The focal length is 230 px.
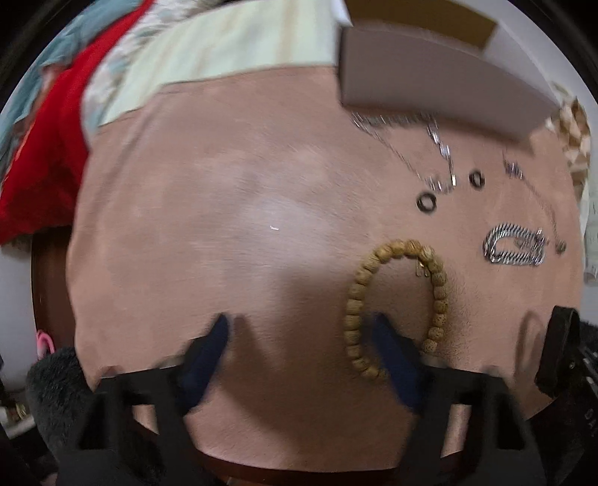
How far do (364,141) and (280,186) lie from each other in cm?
6.2

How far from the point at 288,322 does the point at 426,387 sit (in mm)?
83

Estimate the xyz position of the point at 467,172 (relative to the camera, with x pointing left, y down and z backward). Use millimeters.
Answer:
(-116, -56, -121)

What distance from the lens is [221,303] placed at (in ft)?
0.429

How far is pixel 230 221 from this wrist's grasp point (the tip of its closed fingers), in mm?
69

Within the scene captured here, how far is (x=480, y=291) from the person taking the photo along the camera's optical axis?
115mm

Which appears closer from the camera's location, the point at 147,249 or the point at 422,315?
the point at 422,315

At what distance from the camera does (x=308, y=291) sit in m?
0.126

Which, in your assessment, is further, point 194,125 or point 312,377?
point 194,125

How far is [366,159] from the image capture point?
0.422ft

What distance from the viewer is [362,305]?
12.2 cm

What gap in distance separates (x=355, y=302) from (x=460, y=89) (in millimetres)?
156

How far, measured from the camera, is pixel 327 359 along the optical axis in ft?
0.401

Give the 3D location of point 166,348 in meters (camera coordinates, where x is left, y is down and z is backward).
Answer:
(0.095, 0.067, -0.132)

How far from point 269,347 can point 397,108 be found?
0.594 ft

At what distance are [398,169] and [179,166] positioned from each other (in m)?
0.149

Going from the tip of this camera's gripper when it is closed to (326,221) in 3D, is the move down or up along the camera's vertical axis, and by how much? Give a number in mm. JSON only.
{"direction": "up", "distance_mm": 53}

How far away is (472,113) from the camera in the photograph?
0.111m

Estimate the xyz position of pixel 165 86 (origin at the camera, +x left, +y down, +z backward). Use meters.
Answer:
(0.133, -0.165, -0.151)

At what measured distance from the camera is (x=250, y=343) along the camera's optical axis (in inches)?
5.02

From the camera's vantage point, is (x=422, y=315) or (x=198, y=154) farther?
(x=198, y=154)

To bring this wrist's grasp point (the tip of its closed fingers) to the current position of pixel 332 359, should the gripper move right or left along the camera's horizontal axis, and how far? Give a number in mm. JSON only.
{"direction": "right", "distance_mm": 18}

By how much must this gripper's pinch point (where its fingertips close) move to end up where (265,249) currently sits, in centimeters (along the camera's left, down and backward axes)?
(2.0, -3.7, 0.0)

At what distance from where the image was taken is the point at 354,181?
12.8 centimetres

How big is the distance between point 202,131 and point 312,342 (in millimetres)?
164
